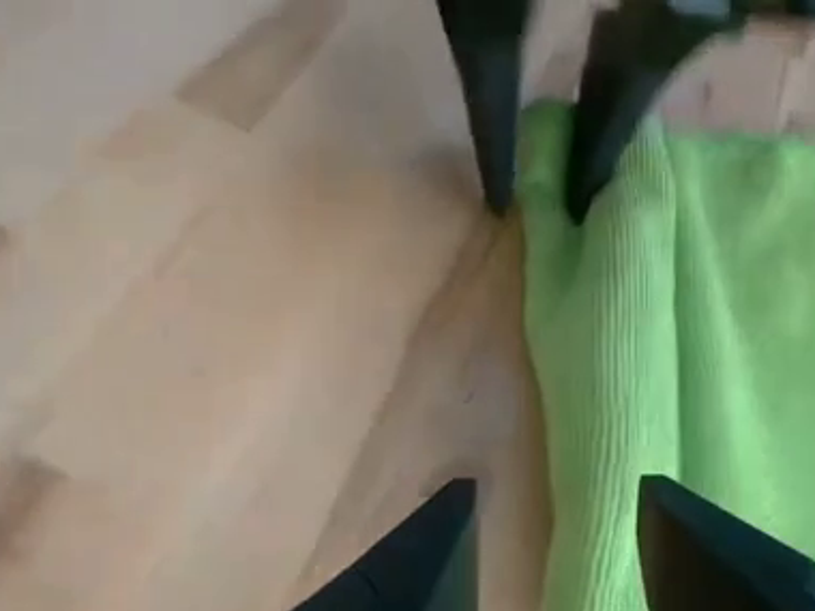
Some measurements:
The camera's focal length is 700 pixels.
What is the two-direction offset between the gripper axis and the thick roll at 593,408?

Right: 1.8 centimeters, down: 2.2 centimeters.

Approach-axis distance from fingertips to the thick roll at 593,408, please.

9.4 centimeters.

